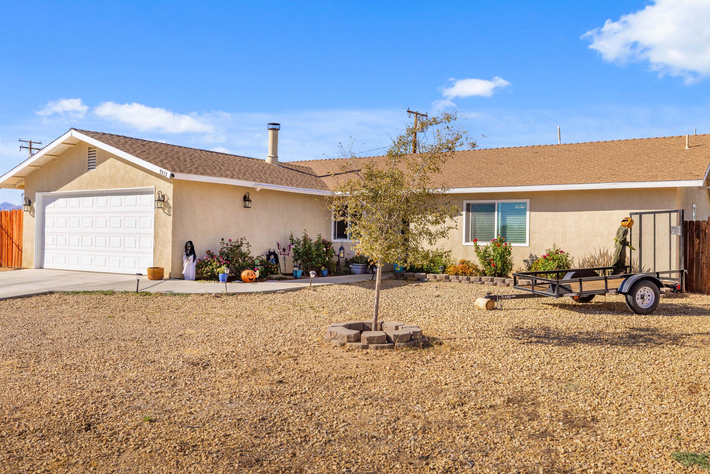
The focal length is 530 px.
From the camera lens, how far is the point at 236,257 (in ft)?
47.4

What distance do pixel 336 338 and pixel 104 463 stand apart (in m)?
3.88

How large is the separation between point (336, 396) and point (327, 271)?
11537 mm

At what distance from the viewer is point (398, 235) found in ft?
23.7

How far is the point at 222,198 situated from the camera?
48.1 feet

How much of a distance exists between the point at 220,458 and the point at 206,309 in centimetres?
665

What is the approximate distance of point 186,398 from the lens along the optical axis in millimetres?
4890

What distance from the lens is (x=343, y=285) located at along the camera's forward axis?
13606 millimetres

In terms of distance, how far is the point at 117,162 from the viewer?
14729 mm

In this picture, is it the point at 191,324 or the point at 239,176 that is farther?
the point at 239,176

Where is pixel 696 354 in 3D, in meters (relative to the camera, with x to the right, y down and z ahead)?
(4.30, 1.48, 6.65)

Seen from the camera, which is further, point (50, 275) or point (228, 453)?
point (50, 275)

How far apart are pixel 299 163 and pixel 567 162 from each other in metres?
10.9

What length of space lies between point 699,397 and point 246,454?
4.22 metres

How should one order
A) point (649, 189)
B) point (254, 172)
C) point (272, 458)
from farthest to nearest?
point (254, 172)
point (649, 189)
point (272, 458)

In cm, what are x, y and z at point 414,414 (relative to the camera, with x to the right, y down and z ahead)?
(51, 152, 454)

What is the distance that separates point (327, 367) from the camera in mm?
5979

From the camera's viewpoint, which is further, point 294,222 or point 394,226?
point 294,222

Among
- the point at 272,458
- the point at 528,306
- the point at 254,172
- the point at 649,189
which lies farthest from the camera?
the point at 254,172

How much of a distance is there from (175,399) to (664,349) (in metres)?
6.05

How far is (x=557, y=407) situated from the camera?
186 inches

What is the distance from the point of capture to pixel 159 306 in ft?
33.6

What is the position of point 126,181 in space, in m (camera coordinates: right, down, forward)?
(-6.20, -1.49, 14.50)
